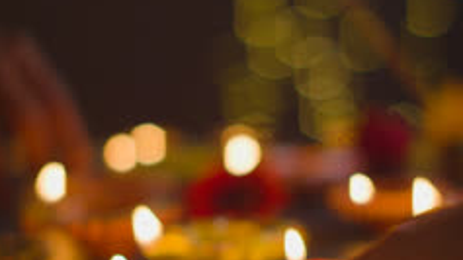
Input: What's the as-the-crow-flies distance from the diya oil lamp @ (x=208, y=245) to the red chrysanthemum @ (x=237, y=194), in centimeters? Answer in a sentence.
Output: The estimated distance from the red chrysanthemum @ (x=237, y=194) to the diya oil lamp @ (x=208, y=245) is 9.6 centimetres.
Input: What length does the red chrysanthemum @ (x=237, y=194) have, in centimeters? Answer in a sentence.
Output: Taking its longest dimension, the red chrysanthemum @ (x=237, y=194) measures about 7.0 centimetres.
